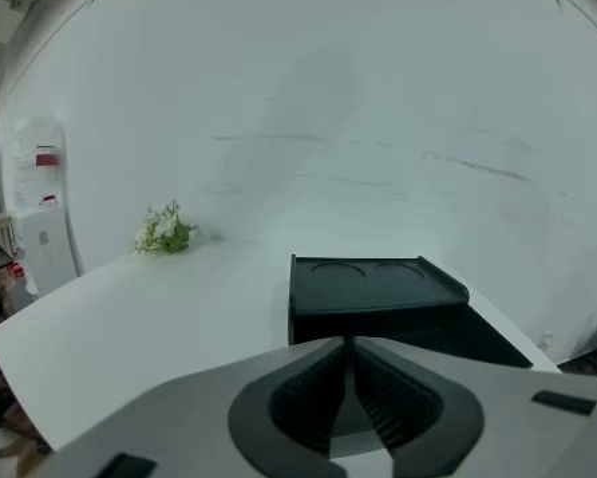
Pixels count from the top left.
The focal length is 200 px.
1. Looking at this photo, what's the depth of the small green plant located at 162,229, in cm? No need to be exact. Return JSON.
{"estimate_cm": 49}
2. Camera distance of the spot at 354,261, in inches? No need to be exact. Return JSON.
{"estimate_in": 12}
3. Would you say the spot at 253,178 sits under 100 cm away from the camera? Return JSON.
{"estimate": true}
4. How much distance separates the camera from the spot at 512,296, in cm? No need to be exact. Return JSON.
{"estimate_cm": 47}
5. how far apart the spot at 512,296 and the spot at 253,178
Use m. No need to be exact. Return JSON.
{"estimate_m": 0.98}
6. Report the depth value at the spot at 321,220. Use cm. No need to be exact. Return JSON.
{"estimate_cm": 55}
